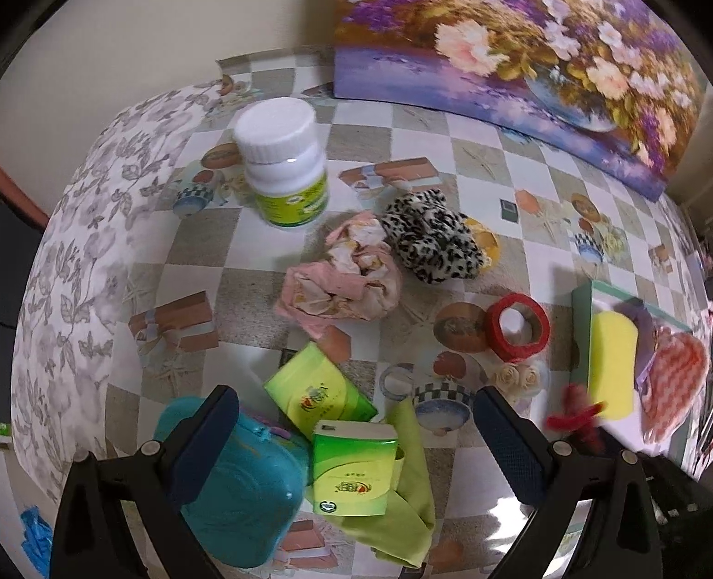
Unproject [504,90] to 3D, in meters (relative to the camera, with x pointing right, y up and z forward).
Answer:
(0.180, 0.248, 0.246)

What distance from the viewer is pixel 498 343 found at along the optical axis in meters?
0.191

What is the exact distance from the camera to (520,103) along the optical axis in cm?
25.4

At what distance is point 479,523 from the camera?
153 millimetres

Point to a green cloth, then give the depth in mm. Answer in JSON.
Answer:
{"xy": [410, 498], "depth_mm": 150}

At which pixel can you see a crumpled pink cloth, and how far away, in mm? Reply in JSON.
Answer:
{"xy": [346, 285], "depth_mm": 193}

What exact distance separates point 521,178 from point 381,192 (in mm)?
166

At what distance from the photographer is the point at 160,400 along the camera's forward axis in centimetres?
18.1

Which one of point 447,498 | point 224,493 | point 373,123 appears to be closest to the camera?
point 224,493

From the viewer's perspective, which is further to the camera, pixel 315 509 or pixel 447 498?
pixel 447 498

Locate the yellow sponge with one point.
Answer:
[613, 365]

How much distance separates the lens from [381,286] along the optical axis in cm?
19.6

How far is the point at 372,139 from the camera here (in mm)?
270

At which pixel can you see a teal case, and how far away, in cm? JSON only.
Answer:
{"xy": [245, 489], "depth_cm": 9.2}

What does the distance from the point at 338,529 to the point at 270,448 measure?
0.402 ft

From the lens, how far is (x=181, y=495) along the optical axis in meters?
0.052

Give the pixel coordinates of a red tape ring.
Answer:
[518, 328]

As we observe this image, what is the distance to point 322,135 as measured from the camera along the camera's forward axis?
0.272m

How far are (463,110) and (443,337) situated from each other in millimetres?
282

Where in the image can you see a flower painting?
[516, 75]

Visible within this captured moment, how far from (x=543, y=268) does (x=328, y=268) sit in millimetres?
198

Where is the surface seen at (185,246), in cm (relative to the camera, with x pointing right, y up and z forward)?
(-15.9, 4.2, 22.7)

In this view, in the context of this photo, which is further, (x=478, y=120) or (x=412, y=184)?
(x=478, y=120)
